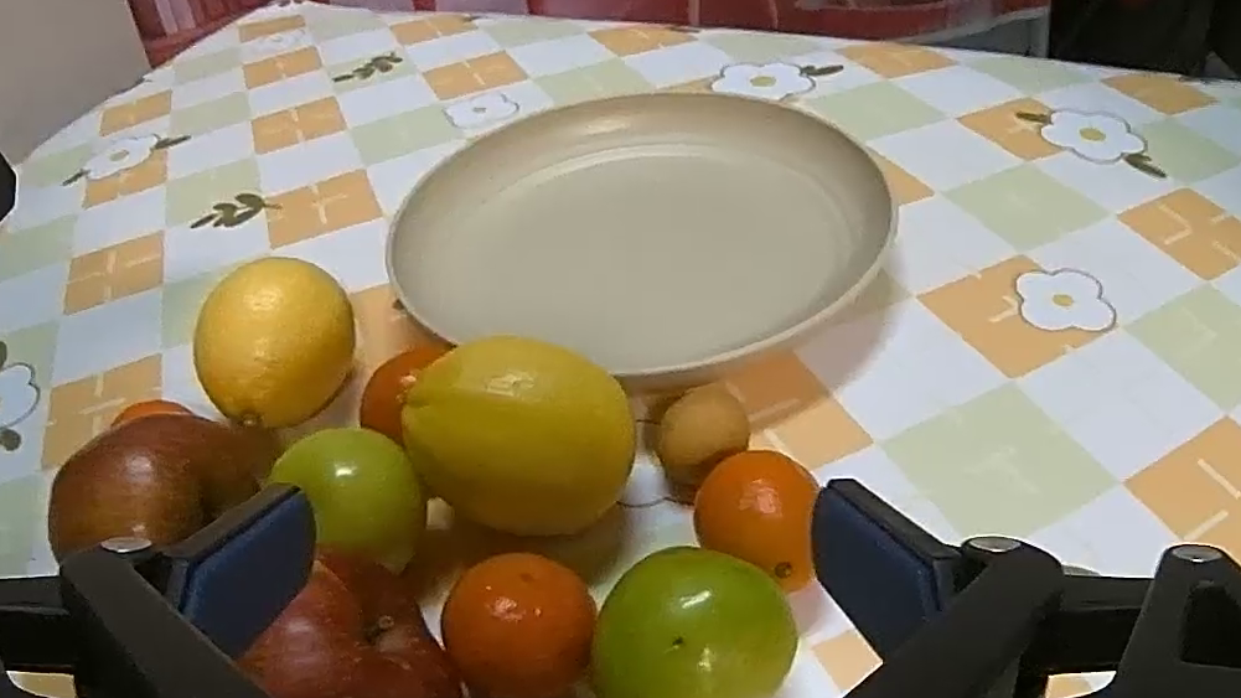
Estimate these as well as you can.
After rotating the image 180 degrees, does the red apple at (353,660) appear to the left of the green fruit at (698,637)? Answer in JSON.
=> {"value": "no"}
To drag a selection box from the center of the red apple to the center of the larger yellow fruit at (518,430) in top-origin pixel coordinates, would the y displacement be negative or positive? Answer in JSON.
=> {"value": "negative"}
Going by the picture, should the red apple be shifted right or left to make it more off-centre? Answer in JSON.
=> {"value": "left"}
Which of the larger yellow fruit at (518,430) or the green fruit at (698,637) sits with a smaller gap to the image's lower border? Answer in JSON.
=> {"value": "the green fruit"}
